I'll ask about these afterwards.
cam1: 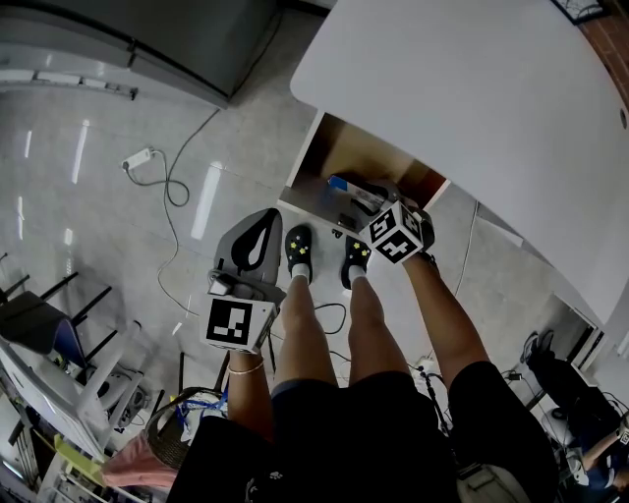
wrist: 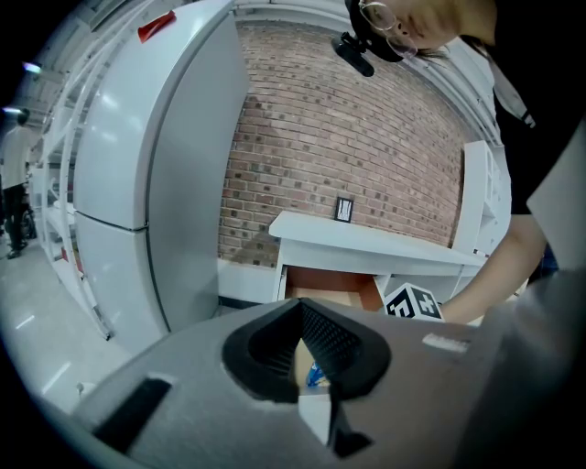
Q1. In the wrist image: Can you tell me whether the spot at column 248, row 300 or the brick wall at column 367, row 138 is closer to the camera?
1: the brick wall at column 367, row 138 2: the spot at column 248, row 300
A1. 1

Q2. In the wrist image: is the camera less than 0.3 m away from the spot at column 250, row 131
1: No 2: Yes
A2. 1

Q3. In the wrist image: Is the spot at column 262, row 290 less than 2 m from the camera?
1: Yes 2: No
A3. 1

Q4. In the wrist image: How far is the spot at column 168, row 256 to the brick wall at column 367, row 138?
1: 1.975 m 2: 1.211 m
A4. 2

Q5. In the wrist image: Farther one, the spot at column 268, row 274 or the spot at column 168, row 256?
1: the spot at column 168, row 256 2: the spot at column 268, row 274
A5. 2

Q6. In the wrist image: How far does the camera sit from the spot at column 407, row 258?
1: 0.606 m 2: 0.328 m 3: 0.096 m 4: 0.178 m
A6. 2

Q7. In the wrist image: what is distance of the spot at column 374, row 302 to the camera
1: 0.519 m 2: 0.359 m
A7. 2

